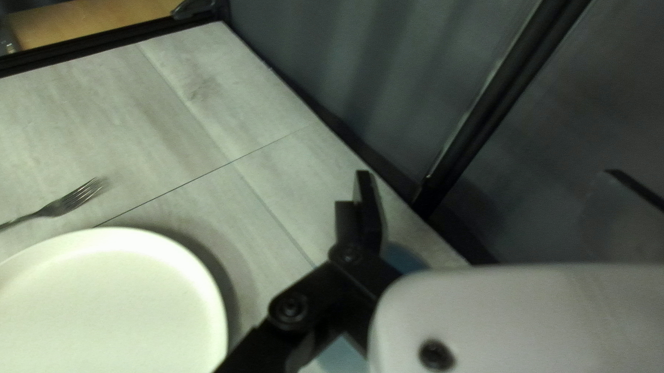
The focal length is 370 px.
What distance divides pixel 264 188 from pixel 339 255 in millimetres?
357

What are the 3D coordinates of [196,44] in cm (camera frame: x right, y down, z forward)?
(-20.5, -21.5, 57.3)

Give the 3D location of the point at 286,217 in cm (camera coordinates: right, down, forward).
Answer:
(-5.2, 3.9, 43.9)

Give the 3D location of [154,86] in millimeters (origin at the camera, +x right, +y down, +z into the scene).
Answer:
(-242, -135, 514)

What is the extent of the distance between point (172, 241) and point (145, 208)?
0.057 meters

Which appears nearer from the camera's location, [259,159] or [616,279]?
[616,279]

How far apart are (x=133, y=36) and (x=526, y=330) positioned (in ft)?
2.120

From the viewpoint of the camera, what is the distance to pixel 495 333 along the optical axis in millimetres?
70

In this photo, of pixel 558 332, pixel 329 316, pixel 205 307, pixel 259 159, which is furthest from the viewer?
pixel 259 159

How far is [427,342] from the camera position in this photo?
7.0 cm

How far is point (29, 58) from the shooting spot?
1.664 feet

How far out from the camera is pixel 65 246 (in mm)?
373

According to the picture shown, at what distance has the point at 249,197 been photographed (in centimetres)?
44.4

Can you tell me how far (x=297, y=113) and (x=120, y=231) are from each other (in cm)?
26.8

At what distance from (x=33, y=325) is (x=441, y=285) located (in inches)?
15.87

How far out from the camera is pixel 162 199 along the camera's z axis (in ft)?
1.391

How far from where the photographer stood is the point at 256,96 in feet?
1.753

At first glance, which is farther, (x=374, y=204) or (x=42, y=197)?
(x=42, y=197)

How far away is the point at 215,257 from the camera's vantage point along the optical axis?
39.9 centimetres

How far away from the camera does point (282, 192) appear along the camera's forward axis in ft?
1.498

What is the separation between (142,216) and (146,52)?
0.275 meters

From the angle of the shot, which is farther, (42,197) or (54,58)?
(54,58)

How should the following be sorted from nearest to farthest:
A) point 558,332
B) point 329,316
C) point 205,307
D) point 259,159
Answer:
point 558,332, point 329,316, point 205,307, point 259,159
